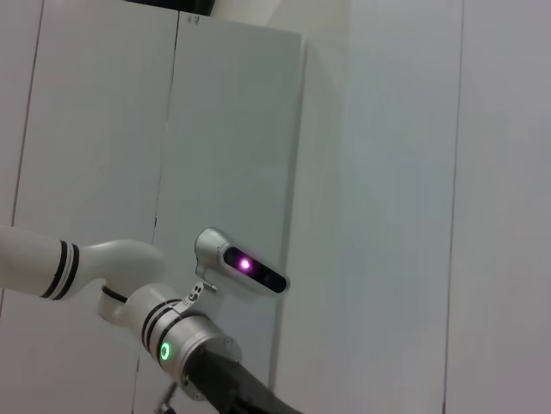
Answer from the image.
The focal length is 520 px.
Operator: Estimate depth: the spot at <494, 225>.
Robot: Approximately 618 millimeters.
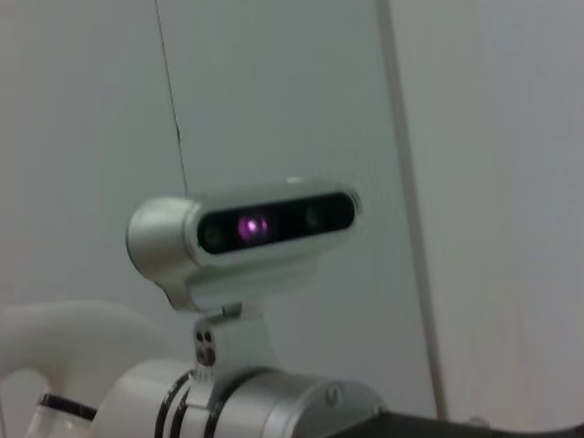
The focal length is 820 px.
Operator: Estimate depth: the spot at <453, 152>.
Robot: Approximately 1007 millimeters.
